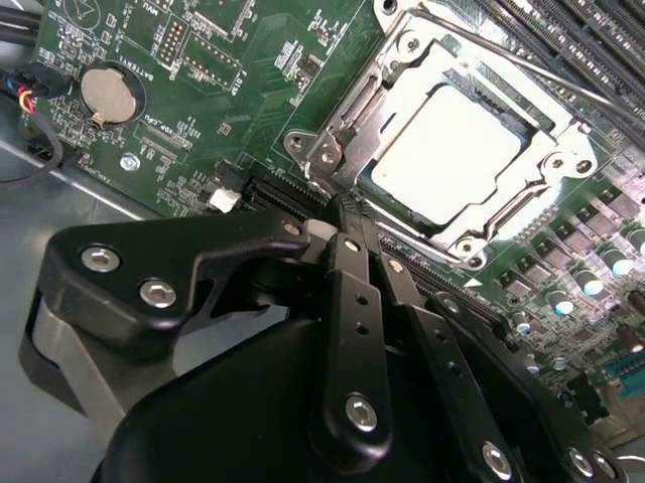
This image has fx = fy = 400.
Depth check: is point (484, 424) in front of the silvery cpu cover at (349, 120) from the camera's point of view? Yes.
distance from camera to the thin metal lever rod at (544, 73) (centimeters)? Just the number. 13.2
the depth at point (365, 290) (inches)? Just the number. 3.8
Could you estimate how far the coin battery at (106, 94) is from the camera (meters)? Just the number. 0.143
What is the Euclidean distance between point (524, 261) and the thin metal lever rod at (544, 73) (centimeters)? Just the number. 7.8
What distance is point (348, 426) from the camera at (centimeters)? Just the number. 5.9
